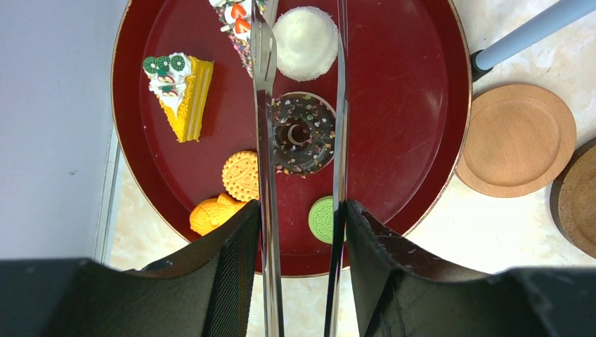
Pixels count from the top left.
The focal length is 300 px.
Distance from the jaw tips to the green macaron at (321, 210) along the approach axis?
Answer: Approx. 66 millimeters.
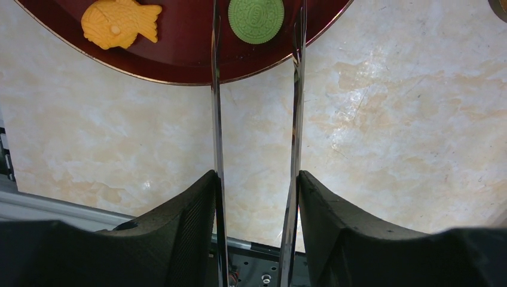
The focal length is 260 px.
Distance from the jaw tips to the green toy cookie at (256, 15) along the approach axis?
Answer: Approx. 127 millimeters.
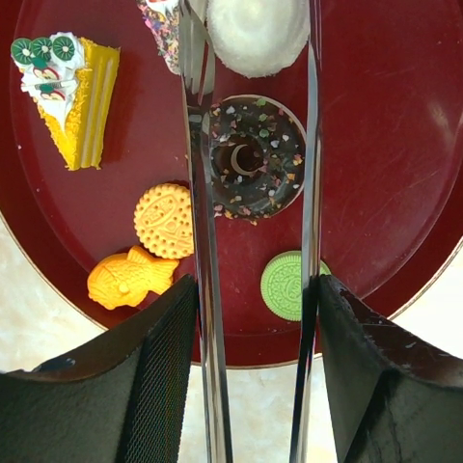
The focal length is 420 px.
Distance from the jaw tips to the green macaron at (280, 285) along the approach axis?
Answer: Approx. 59 millimeters.
